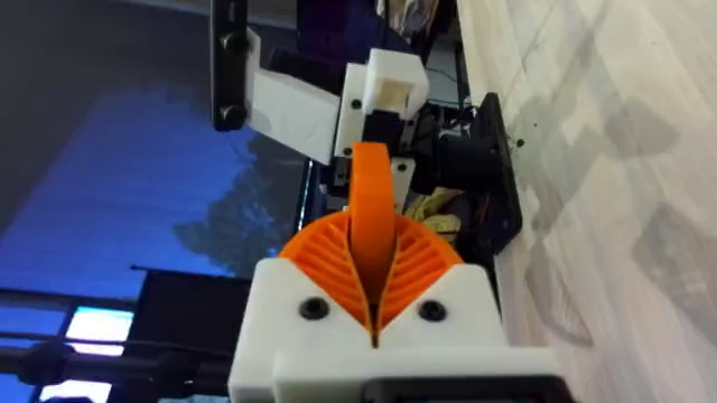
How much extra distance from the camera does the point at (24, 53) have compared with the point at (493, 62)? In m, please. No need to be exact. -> ~2.2 m
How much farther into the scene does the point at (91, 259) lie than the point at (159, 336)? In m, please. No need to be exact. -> ~0.5 m
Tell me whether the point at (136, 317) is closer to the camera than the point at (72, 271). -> yes
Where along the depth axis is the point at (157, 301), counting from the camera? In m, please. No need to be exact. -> ~1.8 m
